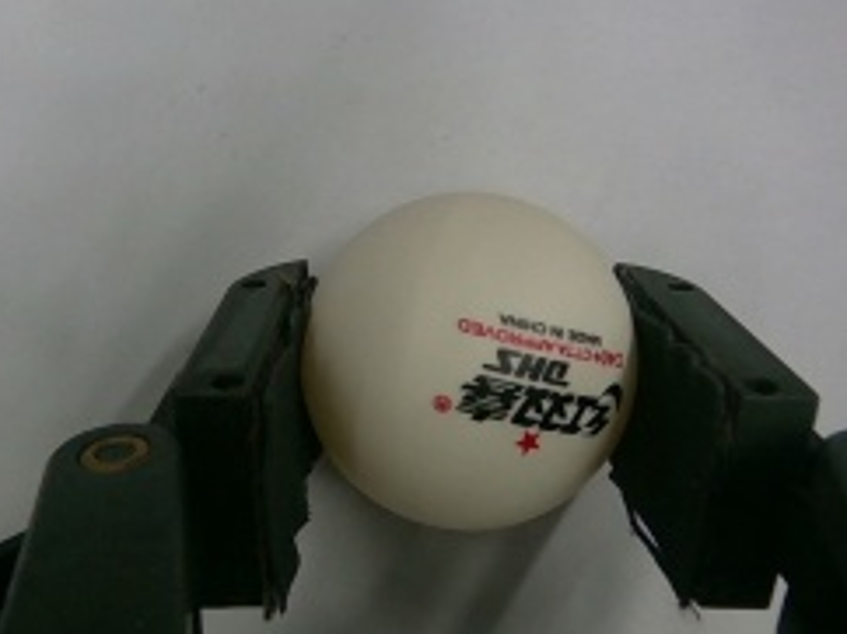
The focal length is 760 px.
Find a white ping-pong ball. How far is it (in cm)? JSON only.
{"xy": [470, 362], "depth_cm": 6.6}
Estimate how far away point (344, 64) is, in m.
0.124
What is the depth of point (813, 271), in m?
0.121
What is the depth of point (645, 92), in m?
0.126
